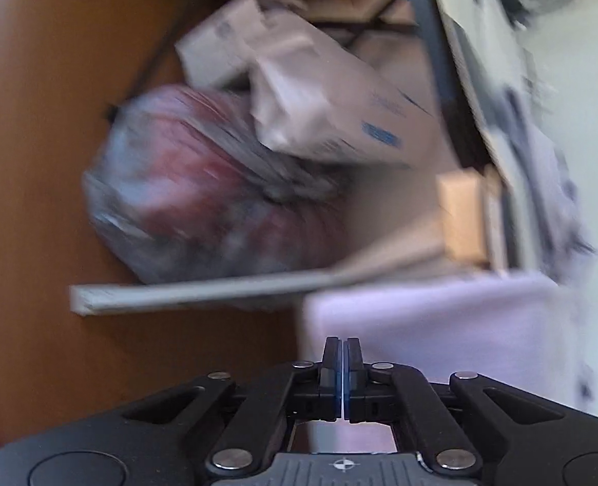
### What's the 3D distance the point at (397, 349) to the point at (590, 361), in centimetres? Digits only.
68.8

### Would the point at (191, 426) be farther from the viewpoint than the point at (156, 8)?
no

### Depth of the point at (397, 349) from the viewer, in centimetres? Digits only.
15.2

